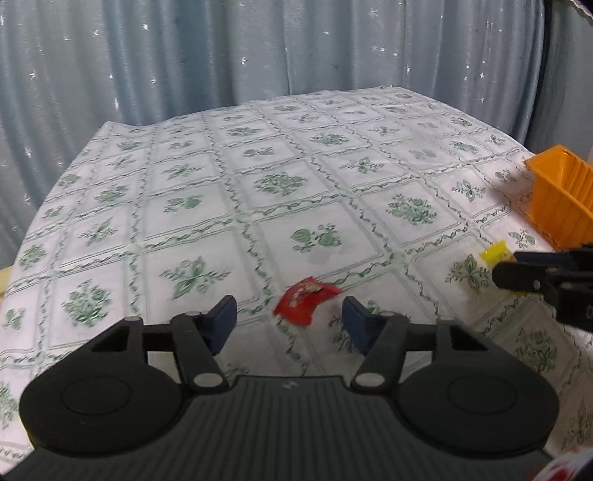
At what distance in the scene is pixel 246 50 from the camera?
483 mm

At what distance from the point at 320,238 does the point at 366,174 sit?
0.374 feet

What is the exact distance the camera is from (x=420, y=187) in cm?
27.0

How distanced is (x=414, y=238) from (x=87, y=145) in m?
0.56

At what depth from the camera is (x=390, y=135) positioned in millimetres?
373

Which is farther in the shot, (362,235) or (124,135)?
(124,135)

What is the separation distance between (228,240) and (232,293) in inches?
2.10

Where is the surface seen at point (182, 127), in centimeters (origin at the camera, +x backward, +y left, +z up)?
(-44.3, 19.1, 19.0)

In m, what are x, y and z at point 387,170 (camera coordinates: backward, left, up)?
(-0.296, -0.112, 0.073)

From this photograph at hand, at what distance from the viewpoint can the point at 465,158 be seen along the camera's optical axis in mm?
323

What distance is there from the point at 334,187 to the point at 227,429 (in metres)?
0.25

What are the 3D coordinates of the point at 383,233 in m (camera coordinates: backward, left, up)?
(-0.223, -0.079, 0.000)

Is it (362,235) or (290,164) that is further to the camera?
(290,164)

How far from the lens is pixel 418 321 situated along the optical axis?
162mm

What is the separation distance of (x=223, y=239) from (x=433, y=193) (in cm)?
21.6

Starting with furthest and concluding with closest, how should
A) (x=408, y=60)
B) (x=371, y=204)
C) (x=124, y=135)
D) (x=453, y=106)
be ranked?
(x=453, y=106) → (x=408, y=60) → (x=124, y=135) → (x=371, y=204)

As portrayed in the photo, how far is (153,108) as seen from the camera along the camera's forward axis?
51.7 cm

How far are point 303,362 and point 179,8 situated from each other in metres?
0.67

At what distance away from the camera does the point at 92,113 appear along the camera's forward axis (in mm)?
451

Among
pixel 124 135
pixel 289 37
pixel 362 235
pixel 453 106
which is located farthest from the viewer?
pixel 453 106

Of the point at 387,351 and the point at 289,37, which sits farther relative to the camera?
the point at 289,37

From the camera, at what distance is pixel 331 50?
0.59 meters

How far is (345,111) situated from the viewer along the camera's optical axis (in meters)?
0.45
